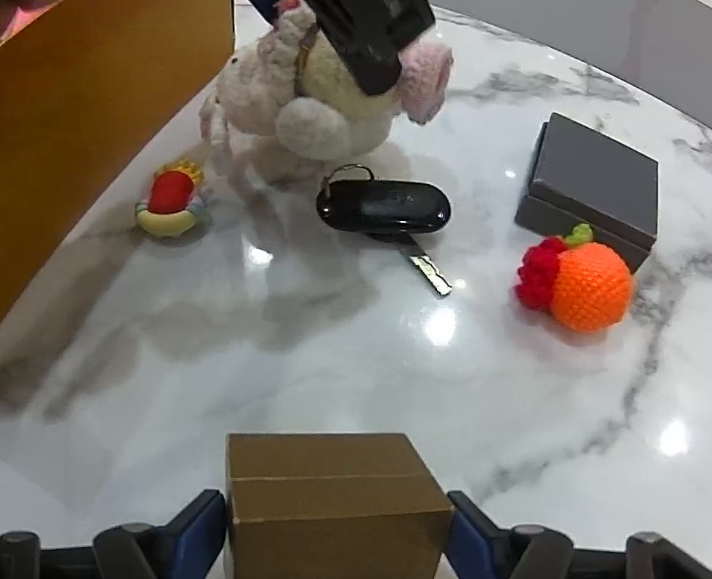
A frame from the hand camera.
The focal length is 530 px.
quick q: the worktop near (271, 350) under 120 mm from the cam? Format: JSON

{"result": false}

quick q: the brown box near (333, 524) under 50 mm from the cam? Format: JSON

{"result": false}

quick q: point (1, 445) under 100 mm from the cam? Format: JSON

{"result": false}

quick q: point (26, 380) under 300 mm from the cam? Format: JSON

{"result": true}

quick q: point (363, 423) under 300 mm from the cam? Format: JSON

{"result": true}

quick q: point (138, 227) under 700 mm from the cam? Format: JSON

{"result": true}

